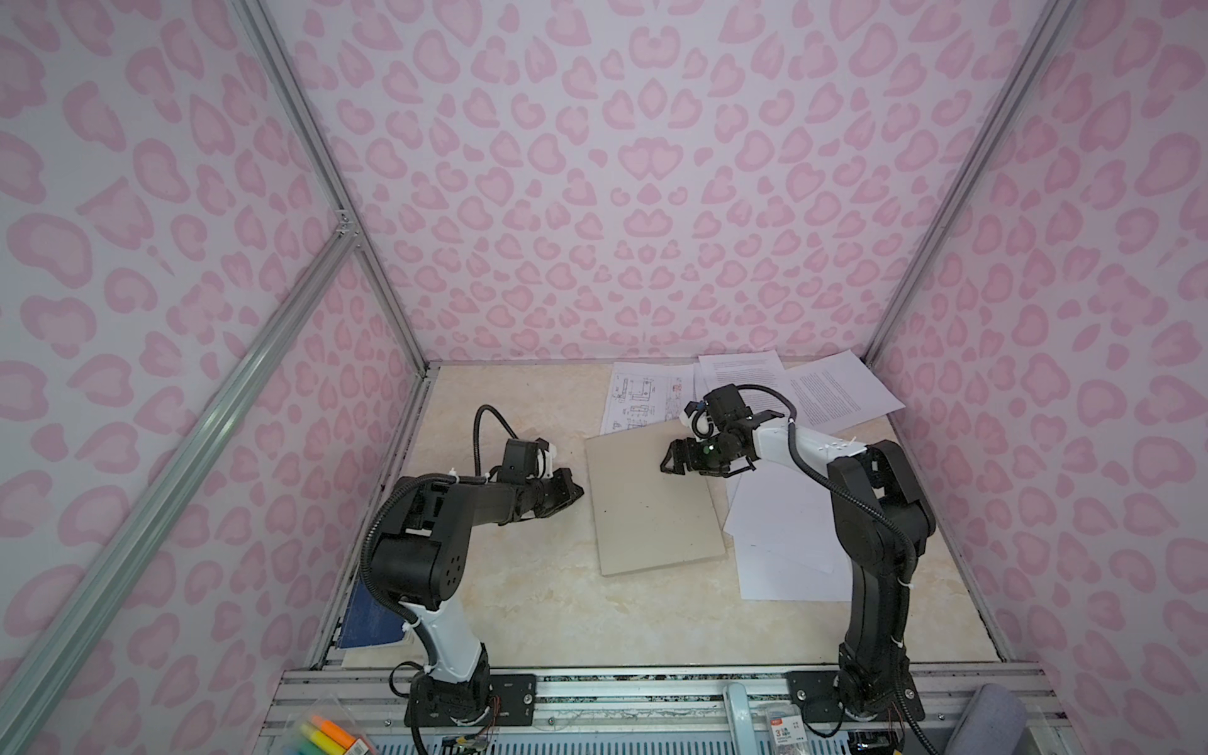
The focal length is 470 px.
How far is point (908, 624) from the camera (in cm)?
82.2
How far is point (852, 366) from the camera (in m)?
1.229
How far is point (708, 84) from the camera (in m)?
0.803
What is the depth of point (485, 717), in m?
0.731
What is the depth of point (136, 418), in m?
0.552
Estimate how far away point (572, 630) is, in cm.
82.2
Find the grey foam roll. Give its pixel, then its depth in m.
(995, 718), 0.700 m
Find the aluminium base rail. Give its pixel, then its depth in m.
(601, 709), 0.740 m
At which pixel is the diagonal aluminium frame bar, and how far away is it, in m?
(143, 516), 0.533 m
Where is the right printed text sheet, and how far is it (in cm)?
(838, 391), 117.0 cm
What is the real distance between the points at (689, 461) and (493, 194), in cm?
65.3
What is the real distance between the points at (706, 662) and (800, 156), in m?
0.923
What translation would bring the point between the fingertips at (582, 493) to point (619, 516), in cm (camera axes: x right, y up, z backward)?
7.8, -3.4, 5.7
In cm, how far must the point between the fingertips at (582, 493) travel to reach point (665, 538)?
19.7
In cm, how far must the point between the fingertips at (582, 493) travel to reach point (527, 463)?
20.1
